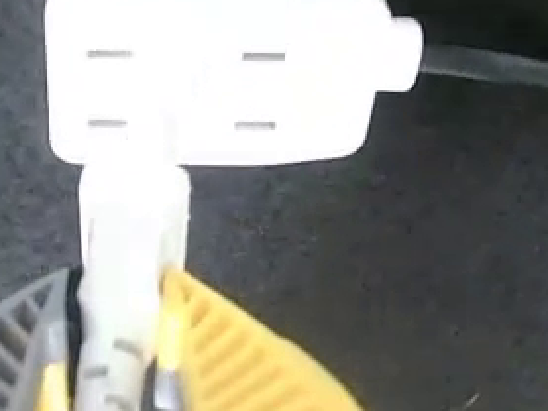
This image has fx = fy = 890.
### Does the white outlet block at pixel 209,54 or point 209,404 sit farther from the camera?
white outlet block at pixel 209,54

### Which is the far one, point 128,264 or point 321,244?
point 321,244

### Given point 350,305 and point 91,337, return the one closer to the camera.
point 91,337

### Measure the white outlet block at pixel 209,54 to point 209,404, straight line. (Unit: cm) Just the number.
4.9

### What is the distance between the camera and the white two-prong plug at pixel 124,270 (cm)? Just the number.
12.3

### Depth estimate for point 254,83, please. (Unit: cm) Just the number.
13.0

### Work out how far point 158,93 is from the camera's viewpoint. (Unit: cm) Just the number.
12.7

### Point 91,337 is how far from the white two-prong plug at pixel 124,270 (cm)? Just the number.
1.0

